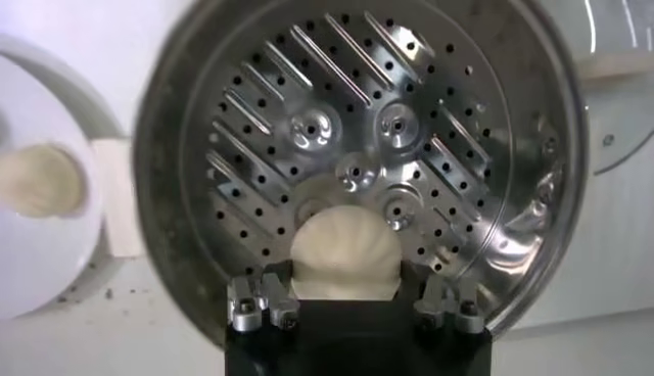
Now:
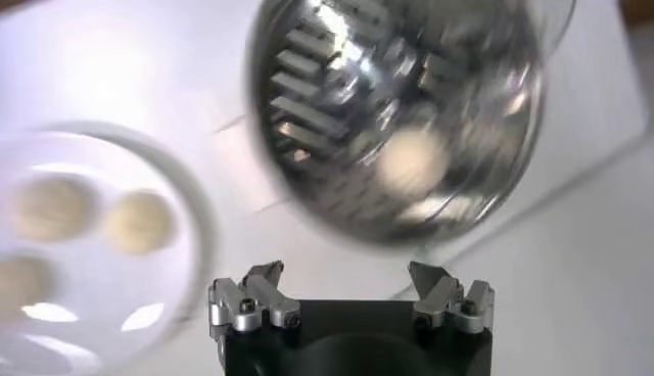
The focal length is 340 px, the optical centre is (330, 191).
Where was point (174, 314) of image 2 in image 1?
[60, 293]
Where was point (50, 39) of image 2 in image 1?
out of view
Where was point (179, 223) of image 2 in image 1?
[95, 198]
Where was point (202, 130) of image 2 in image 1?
hidden
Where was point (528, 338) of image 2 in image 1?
out of view
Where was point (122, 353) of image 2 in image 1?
out of view
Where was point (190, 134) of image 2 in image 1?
hidden
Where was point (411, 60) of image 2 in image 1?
[412, 134]
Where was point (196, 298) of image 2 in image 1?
[91, 283]
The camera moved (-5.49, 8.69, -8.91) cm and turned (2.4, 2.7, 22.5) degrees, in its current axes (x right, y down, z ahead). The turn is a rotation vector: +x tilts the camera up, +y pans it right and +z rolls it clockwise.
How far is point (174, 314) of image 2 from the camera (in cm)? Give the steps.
Same point in image 1: (60, 293)
Lens distortion: small
With the camera's turn undone = (60, 293) rotated by (-2.4, -2.7, -22.5) degrees = (94, 417)
Parallax in y = 417 - 314 = 103 px
Pixels from centre = 417 - 191 = 226 px
Depth = (focal length * move down - pixels from centre * move ahead) / parallax = (340 * 8.69 - 226 * (-8.91)) / 103 = (2954.6 - (-2013.66)) / 103 = 4968.26 / 103 = 48.2 cm
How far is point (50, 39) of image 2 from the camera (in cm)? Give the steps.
Same point in image 1: out of view, so can't triangulate
Depth ~ 42.1 cm
